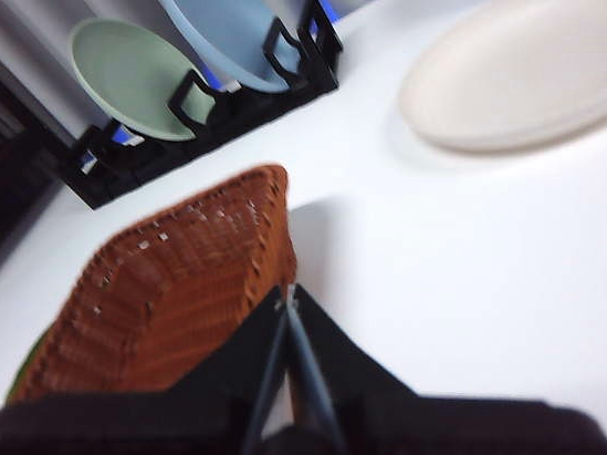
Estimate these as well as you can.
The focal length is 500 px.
Give the vertical distance between the gripper's pointing direction and the white plate at (x=522, y=61) in the hand-mounted camera view. I need it in centimetres. Round it.

Up 3 cm.

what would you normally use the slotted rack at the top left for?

it's normally used to hold dishes upright while they dry or are stored.

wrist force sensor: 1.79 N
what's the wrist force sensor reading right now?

the wrist force sensor reads 1.79 N.

To get my fingers lined up with the white plate at (x=522, y=61), which way and how far do I move sideways in centimetres? Round it.

Right 19 cm.

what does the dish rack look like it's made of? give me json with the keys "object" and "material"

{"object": "dish rack", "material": "plastic or coated metal"}

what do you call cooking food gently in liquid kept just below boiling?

simmering

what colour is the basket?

reddish brown

